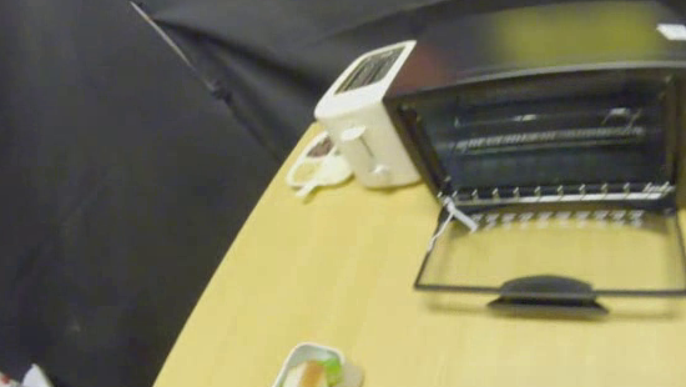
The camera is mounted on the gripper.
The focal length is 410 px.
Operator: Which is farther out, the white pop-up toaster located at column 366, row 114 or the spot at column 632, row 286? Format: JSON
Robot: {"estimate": "white pop-up toaster located at column 366, row 114"}
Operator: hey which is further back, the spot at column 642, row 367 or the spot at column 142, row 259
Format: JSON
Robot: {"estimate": "spot at column 142, row 259"}
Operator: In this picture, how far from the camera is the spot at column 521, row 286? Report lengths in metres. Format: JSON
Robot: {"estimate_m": 0.347}
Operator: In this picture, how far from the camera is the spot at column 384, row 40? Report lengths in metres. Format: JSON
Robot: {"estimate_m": 0.800}
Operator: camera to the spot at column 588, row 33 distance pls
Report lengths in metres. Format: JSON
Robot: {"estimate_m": 0.338}
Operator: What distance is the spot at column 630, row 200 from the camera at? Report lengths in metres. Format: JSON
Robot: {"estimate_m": 0.357}
